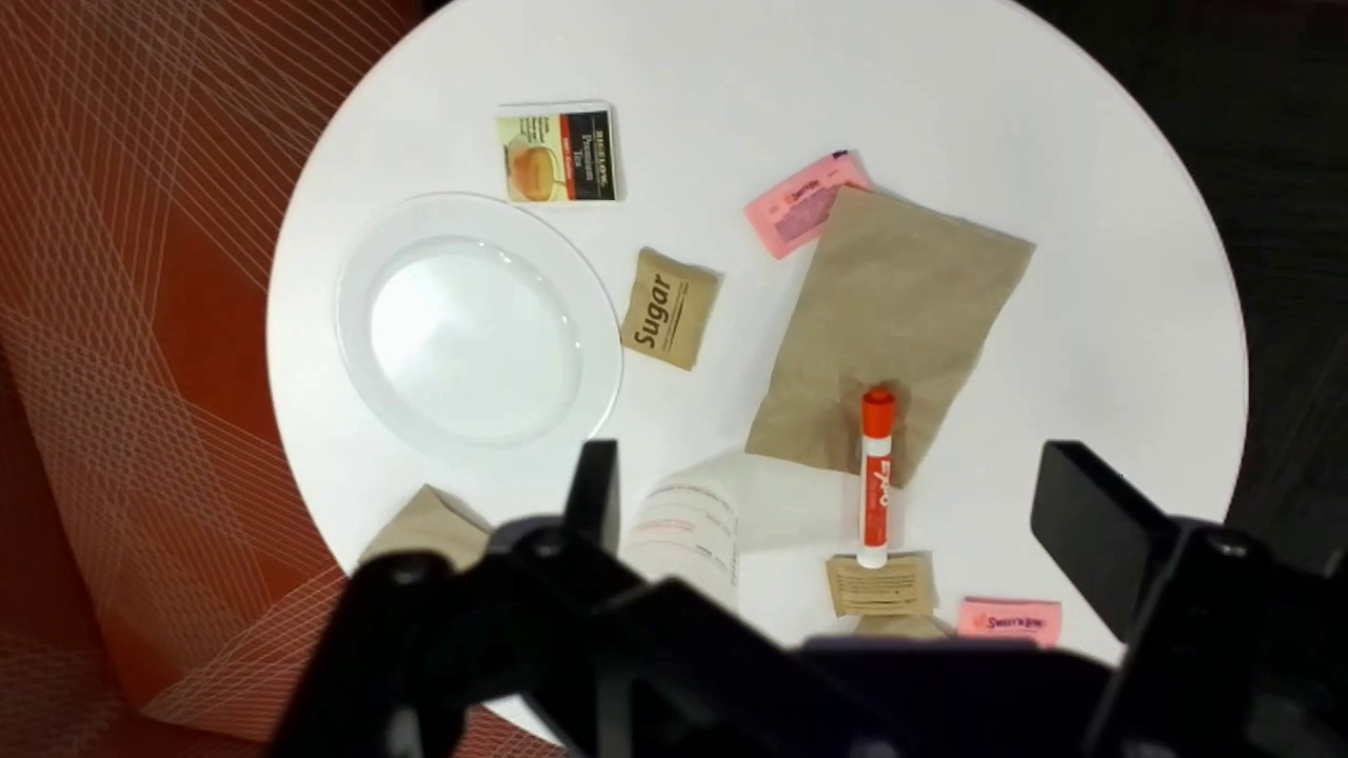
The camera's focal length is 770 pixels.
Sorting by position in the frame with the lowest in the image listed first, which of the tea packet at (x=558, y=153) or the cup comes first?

the cup

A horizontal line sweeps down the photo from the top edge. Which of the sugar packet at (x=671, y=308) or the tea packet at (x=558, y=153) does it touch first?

the tea packet

